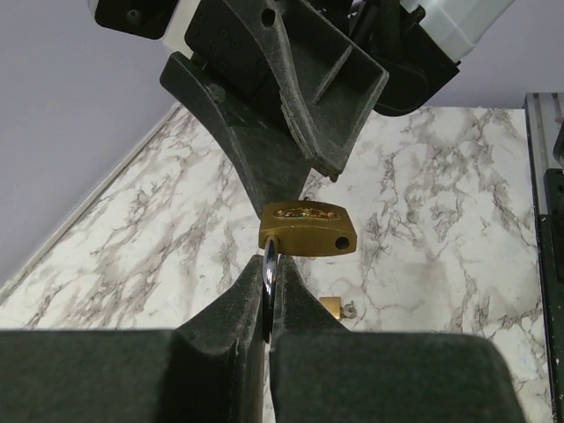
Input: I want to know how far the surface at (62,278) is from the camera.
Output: around 584 millimetres
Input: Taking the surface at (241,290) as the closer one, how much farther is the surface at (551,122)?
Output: around 508 millimetres
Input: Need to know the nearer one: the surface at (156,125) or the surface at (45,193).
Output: the surface at (45,193)
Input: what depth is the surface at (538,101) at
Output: around 656 millimetres
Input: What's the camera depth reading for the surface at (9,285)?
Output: around 595 millimetres
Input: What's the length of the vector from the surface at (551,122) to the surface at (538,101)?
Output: around 64 millimetres
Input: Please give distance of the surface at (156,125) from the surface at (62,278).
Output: around 411 millimetres
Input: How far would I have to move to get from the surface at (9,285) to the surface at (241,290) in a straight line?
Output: around 646 millimetres
